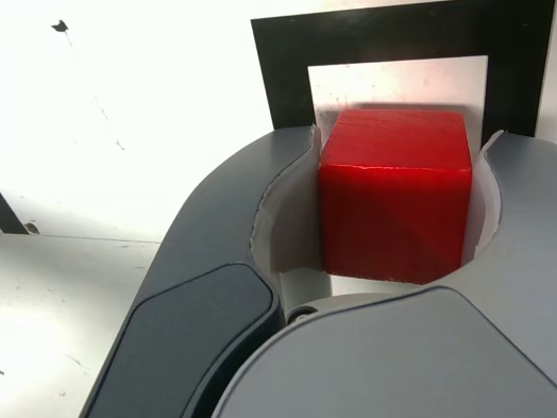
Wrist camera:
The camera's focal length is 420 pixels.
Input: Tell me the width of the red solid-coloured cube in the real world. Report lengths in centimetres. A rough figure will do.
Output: 4 centimetres wide.
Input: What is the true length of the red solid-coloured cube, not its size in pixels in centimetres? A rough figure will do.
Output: I'd put the red solid-coloured cube at 6 centimetres.
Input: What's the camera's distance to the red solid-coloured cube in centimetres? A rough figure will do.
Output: Estimated at 11 centimetres.
